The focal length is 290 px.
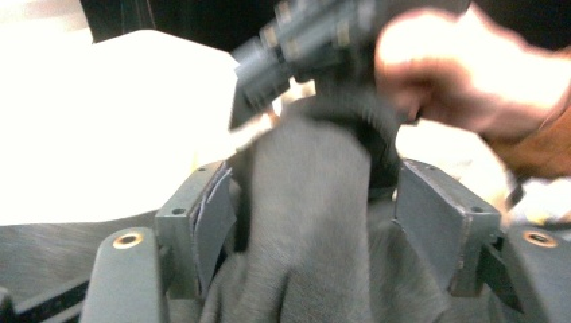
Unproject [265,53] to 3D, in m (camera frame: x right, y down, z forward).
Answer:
(-0.010, -0.059, 0.159)

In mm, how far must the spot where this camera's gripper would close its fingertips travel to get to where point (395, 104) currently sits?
94

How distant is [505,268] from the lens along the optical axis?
6.2 centimetres

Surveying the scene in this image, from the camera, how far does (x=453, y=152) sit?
0.360 m

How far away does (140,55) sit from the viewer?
0.457 metres

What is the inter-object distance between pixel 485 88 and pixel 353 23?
0.292 feet

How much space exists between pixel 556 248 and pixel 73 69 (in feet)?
1.669

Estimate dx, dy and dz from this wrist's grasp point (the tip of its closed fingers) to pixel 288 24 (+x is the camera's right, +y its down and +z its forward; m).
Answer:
(-0.008, -0.079, 0.041)

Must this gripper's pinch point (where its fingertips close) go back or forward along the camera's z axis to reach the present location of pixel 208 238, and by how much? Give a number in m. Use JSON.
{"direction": "back", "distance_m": 0.037}

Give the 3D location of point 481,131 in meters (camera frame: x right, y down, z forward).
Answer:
(0.134, -0.020, 0.196)

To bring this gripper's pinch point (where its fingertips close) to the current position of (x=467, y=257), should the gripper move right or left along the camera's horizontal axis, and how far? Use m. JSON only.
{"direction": "right", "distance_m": 0.035}

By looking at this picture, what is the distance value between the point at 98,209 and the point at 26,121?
159mm

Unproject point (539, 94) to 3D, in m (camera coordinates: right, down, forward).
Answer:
(0.151, -0.039, 0.171)

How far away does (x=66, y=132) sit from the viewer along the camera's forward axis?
297 millimetres

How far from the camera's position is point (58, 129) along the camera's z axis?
0.982 feet

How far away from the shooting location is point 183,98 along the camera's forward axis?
0.373m

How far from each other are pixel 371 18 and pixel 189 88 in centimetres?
30.9

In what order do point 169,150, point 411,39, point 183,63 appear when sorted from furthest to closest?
1. point 183,63
2. point 169,150
3. point 411,39

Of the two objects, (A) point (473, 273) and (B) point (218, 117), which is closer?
(A) point (473, 273)

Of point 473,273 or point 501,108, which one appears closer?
point 473,273

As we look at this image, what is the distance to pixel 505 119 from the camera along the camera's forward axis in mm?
182

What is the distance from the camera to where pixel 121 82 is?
15.22 inches

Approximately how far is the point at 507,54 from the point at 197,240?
0.626 ft

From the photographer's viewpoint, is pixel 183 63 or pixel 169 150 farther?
pixel 183 63

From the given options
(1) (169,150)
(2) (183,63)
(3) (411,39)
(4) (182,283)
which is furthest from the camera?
(2) (183,63)

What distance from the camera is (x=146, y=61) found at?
444 mm

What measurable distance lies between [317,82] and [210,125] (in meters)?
0.203
